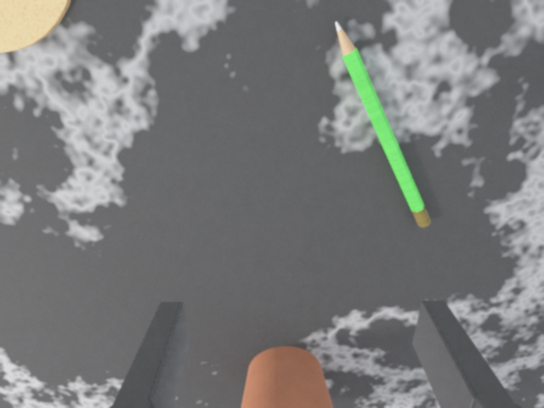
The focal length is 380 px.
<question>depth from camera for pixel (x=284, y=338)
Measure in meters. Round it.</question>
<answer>0.30 m</answer>
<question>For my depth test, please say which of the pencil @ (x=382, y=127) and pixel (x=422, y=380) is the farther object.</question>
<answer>pixel (x=422, y=380)</answer>
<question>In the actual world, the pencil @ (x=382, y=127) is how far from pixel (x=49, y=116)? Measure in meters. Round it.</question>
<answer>0.19 m</answer>
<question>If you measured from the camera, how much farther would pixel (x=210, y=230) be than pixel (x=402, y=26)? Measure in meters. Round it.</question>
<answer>0.06 m</answer>
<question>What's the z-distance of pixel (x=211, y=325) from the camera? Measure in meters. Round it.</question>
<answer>0.29 m</answer>
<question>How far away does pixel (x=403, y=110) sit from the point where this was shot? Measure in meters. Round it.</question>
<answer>0.21 m</answer>
